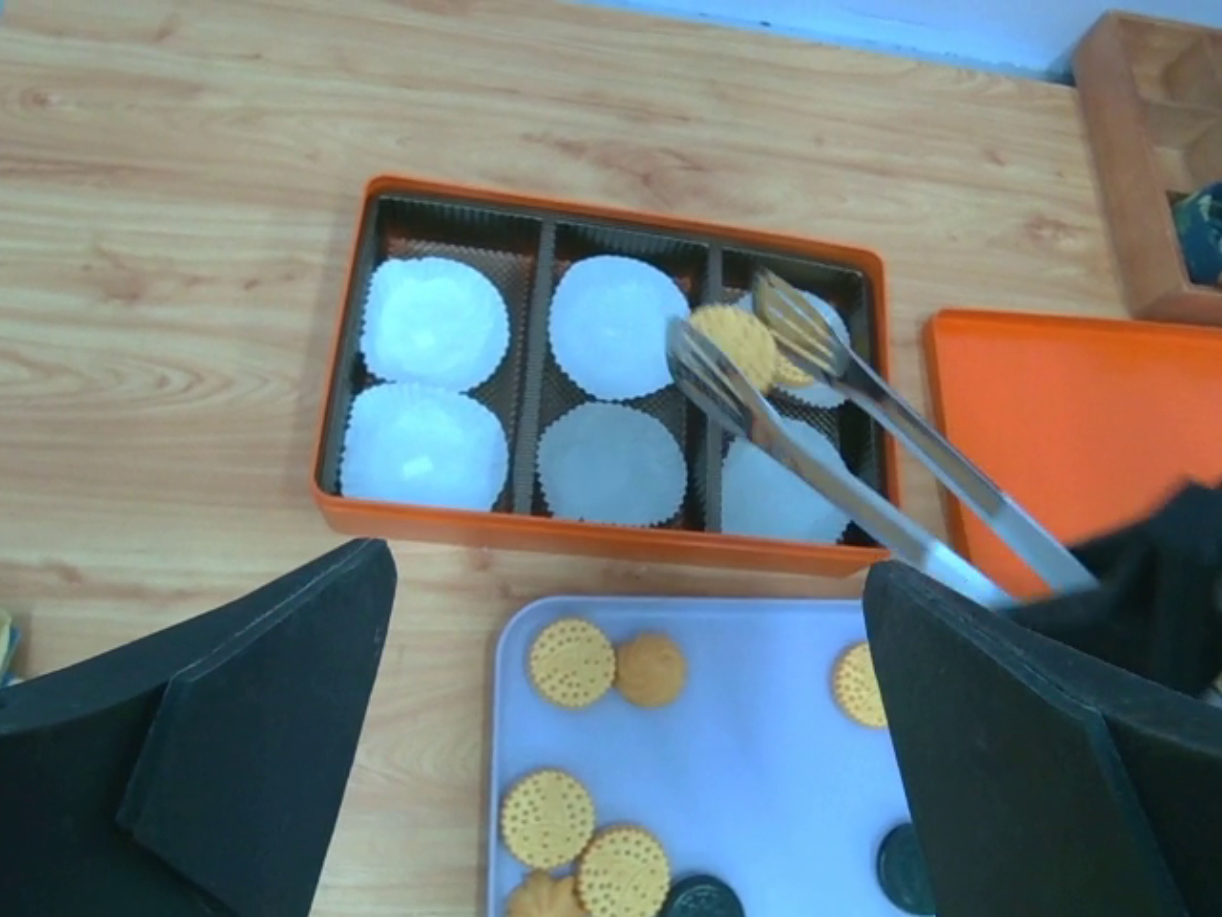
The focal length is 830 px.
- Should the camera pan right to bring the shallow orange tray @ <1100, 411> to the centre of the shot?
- yes
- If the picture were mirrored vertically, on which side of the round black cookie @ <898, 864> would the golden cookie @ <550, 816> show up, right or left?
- left
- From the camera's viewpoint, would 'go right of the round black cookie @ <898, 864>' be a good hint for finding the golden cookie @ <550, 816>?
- no
